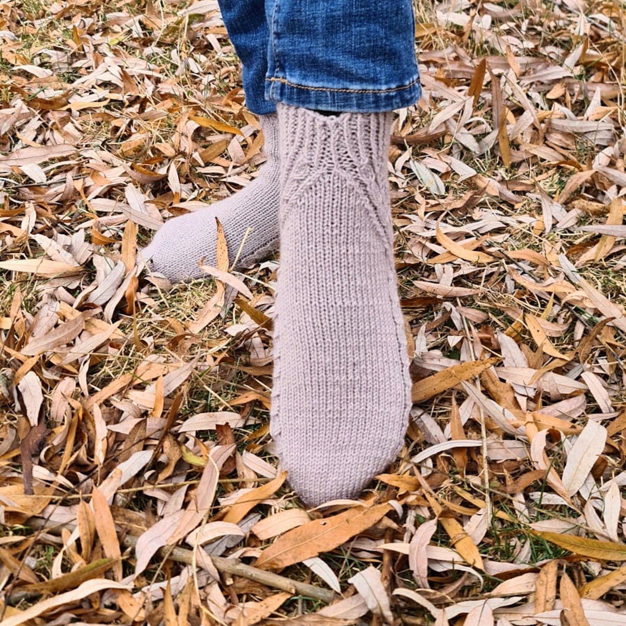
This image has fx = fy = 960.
Question: Not the pixel distance, the real one: how far is the pale tan leaf at pixel <202, 494> from the small twig at pixel <218, 562>? Roughly is fine. Spell it out.
Answer: Five centimetres

Question: What's the straight distance from the knitted sock at pixel <335, 307> over to the brown leaf at pixel <320, 536>? Roughly is fine. Spell it out.
Answer: Fifteen centimetres

Question: In this picture, how far from the camera is the pale tan leaf at pixel <202, 494>? Roughly is fine. Spell it out.
Answer: Sixty-three centimetres

Question: The small twig at pixel <218, 562> — depth? Roughly is fine. Spell it out.
Answer: Sixty centimetres

Question: depth of the knitted sock at pixel <335, 307>
Roughly is fine. Spell it out.
Answer: Sixty-four centimetres

Question: What's the camera's distance to the brown leaf at pixel <320, 536>? Roughly is fine. Spell it out.
Answer: Sixty-one centimetres

